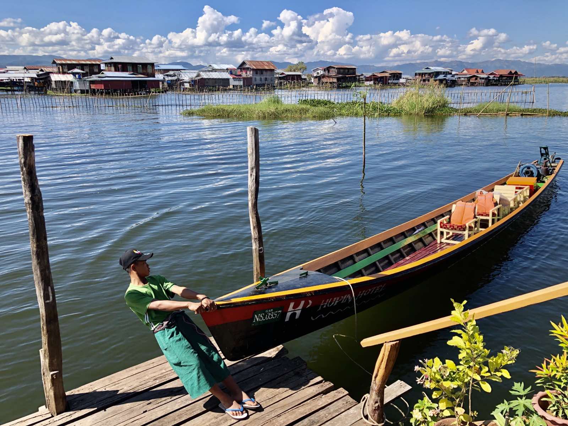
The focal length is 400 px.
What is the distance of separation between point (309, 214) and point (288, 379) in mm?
8665

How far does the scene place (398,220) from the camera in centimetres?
1315

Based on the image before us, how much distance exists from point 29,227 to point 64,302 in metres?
4.63

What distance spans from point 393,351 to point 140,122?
38.3 metres

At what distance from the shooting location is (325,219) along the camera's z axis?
13.2 metres

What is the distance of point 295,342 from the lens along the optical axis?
286 inches

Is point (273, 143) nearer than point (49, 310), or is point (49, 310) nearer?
point (49, 310)

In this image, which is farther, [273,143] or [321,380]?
[273,143]

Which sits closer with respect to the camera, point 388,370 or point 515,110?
point 388,370

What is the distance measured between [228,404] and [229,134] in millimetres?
27686

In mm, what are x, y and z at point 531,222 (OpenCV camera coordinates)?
(7836, 298, 12789)

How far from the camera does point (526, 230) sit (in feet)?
40.0

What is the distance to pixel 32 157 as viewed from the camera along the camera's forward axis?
4.39m

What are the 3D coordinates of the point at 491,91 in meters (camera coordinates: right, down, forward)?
(38.53, -22.47, 74.81)

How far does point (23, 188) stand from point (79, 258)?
21.5 ft

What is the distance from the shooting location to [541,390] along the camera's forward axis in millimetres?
5965

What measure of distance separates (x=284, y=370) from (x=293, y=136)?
25.2 metres

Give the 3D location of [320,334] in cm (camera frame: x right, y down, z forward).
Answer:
(67, 225, 746)

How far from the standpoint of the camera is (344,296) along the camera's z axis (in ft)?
20.2

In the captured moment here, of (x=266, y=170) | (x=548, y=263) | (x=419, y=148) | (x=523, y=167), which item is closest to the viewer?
(x=548, y=263)

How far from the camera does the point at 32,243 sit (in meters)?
4.53

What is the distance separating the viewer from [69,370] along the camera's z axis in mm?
6598

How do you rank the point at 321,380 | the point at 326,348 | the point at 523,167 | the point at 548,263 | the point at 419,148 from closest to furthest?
the point at 321,380 → the point at 326,348 → the point at 548,263 → the point at 523,167 → the point at 419,148
